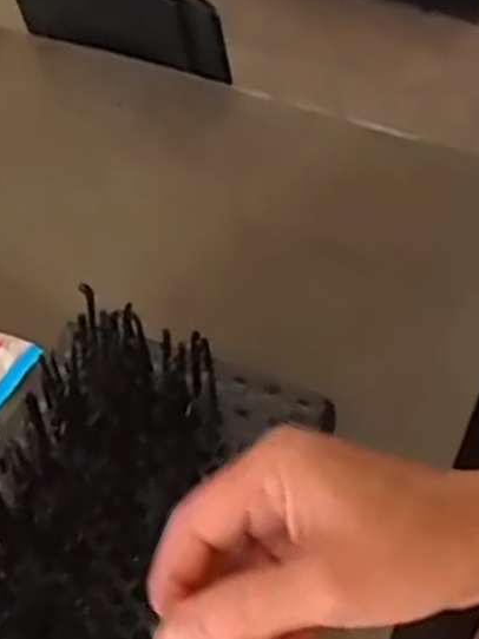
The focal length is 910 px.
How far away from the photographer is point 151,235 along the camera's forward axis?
2.024 ft

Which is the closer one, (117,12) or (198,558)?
(198,558)

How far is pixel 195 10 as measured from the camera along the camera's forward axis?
0.639 metres

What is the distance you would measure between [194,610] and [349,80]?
4.682 ft

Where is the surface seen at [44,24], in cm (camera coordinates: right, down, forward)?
(-15.0, -22.5, 71.0)

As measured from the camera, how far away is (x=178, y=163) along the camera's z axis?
624 mm

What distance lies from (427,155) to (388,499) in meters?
0.385

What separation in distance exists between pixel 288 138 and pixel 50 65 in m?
0.208

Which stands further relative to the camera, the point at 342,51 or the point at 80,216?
the point at 342,51

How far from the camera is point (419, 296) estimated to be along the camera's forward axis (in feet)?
1.923

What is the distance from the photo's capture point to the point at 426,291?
58.6cm

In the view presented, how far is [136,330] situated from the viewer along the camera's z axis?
42.4 cm

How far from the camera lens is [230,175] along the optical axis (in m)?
0.620

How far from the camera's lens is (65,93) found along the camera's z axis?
0.688 m

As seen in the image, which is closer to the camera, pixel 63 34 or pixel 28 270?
pixel 28 270

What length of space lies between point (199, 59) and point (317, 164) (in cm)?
13.5

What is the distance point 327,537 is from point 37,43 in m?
0.558

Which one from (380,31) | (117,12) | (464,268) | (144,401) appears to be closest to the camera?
(144,401)

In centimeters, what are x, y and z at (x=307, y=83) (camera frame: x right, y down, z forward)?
(11.8, -41.3, 164.1)

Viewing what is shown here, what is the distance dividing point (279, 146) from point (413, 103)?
0.945 meters

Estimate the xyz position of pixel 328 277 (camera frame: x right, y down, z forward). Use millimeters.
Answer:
(57, -26, 592)

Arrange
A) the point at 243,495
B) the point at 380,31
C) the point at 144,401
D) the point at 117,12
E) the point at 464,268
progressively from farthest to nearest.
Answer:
the point at 380,31
the point at 117,12
the point at 464,268
the point at 144,401
the point at 243,495

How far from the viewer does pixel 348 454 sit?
11.66 inches
